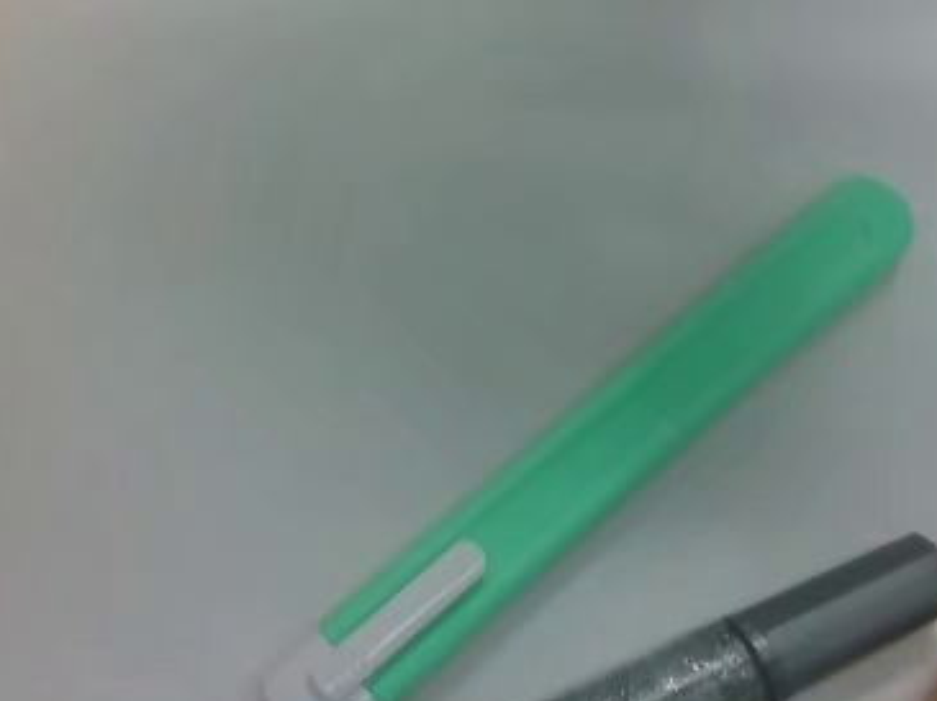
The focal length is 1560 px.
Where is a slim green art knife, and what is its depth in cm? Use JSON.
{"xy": [401, 627], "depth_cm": 23.0}
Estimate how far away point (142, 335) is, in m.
0.26
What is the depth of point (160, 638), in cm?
24.1
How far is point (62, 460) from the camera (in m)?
0.25
